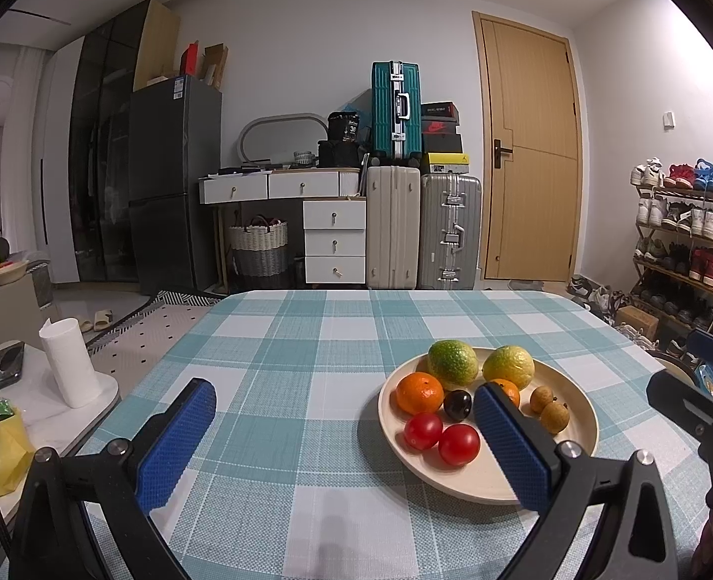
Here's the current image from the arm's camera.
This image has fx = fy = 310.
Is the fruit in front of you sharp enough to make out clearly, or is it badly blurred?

The fruit is reasonably sharp and can be made out clearly.

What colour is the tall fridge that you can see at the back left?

Dark grey or black

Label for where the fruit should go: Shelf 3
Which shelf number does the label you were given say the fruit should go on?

Shelf 3

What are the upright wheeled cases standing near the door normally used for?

Packing belongings for travel

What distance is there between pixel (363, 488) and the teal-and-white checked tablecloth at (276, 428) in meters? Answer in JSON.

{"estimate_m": 0.10}

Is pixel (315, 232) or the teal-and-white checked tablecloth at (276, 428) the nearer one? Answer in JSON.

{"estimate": "teal-and-white checked tablecloth at (276, 428)"}

